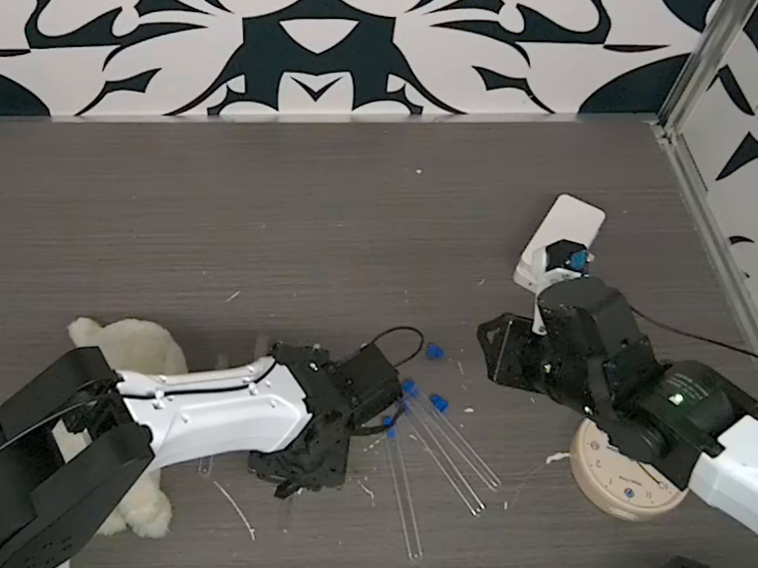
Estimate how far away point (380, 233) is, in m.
1.085
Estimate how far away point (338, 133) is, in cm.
122.7
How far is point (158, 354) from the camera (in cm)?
86.3
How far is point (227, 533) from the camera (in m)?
0.835
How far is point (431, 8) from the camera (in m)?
1.121
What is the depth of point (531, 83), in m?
1.238
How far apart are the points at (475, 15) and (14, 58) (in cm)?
71.3
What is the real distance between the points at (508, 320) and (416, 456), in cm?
26.9
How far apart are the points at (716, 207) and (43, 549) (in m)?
1.111
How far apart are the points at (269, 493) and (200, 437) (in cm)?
37.5
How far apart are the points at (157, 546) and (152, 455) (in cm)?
42.3
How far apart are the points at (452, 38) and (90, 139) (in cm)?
60.8
